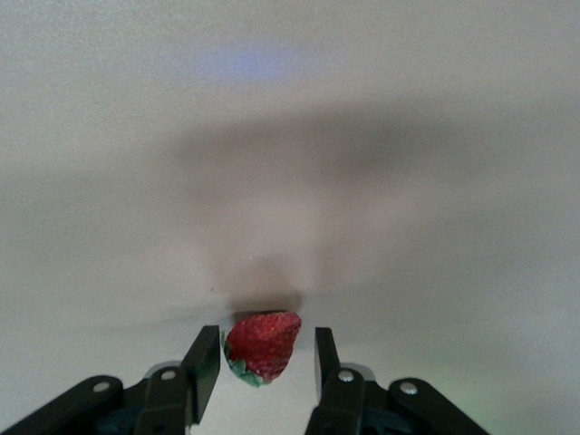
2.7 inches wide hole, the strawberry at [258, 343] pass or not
Yes.

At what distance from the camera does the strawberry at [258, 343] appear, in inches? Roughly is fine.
Approx. 6 inches.

